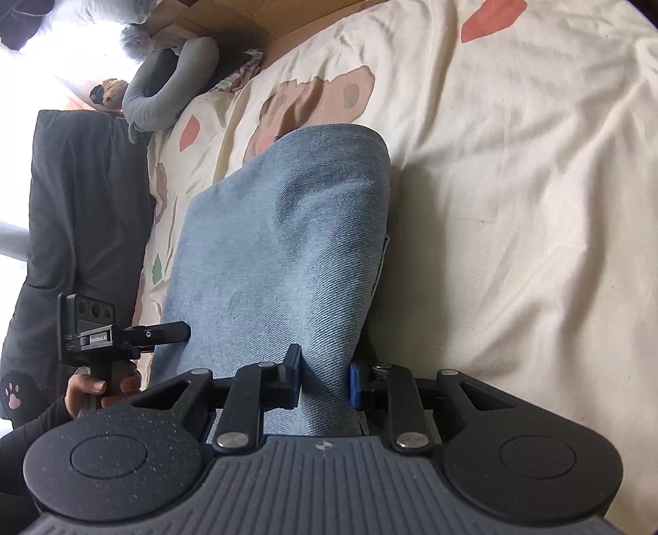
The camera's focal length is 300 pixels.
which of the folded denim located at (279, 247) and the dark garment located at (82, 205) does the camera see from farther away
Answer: The dark garment
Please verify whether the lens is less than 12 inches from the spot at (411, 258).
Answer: Yes
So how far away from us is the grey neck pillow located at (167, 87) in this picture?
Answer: Approximately 19.7 inches
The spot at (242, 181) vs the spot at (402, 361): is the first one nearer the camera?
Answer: No
